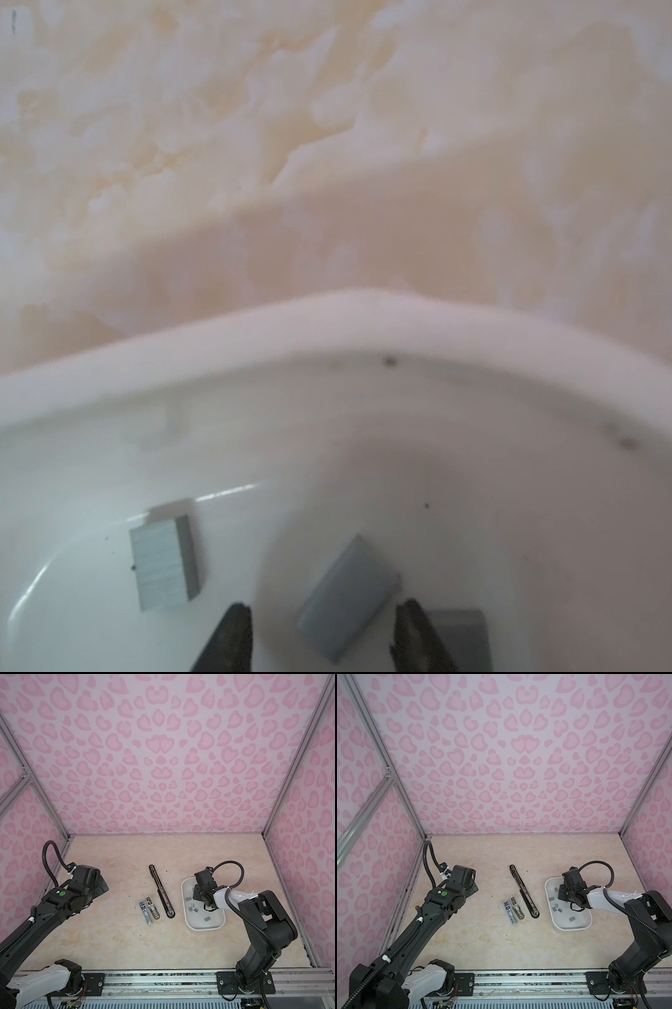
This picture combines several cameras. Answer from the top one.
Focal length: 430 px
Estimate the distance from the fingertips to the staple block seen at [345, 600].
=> 0.9 cm
